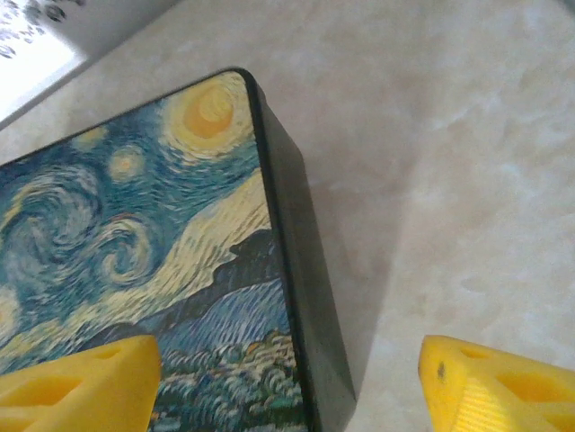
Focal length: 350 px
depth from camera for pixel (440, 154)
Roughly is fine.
Around 0.21 m.

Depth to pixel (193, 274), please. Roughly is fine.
Around 0.15 m.

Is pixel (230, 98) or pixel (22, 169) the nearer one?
Pixel (230, 98).

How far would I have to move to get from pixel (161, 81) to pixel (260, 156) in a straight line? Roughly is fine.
Around 0.20 m.

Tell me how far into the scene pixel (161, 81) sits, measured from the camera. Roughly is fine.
Around 0.30 m.

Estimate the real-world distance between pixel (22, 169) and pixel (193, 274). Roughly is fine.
Around 0.13 m.

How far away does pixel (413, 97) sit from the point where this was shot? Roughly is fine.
Around 0.22 m.

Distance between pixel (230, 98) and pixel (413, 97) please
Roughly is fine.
Around 0.12 m.

